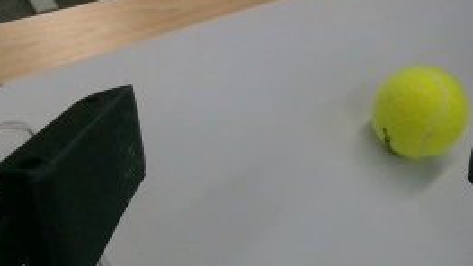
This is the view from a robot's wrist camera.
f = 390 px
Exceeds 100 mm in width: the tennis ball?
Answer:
No.
